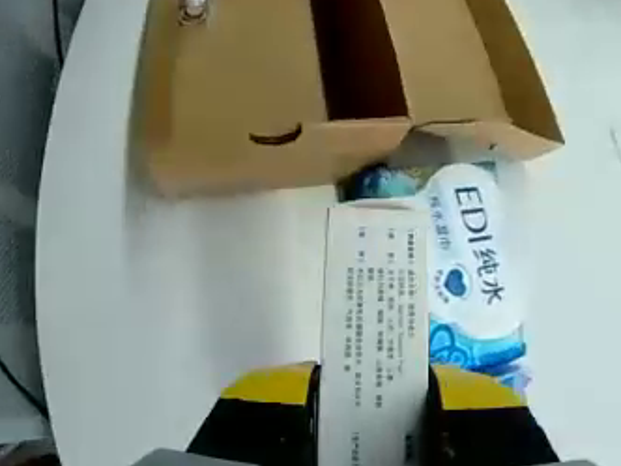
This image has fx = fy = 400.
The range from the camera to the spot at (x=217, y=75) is 29 centimeters.
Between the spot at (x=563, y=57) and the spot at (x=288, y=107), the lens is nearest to the spot at (x=288, y=107).
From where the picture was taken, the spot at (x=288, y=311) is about 26 centimeters away.
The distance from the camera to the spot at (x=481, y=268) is 21 centimeters.
